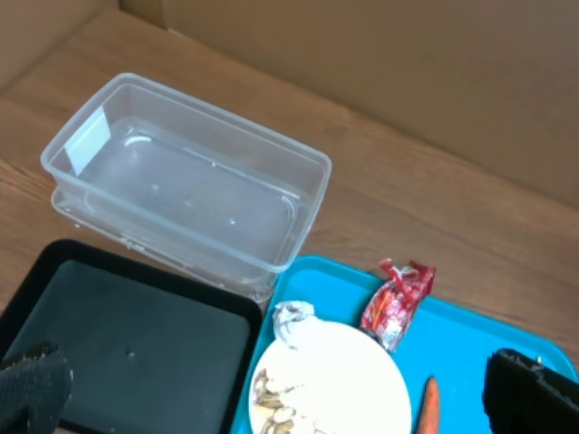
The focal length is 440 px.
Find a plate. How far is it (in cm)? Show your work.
Position in the image: (340, 364)
Edges: (330, 322), (330, 427)
Span in the image = 427 - 322 = 105 px
Real span ≈ 11.7 cm
Depth = focal length * real span / span in the image = 440 * 11.7 / 105 = 49.0 cm
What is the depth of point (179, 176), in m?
0.64
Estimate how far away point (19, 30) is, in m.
0.66
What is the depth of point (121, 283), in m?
0.54
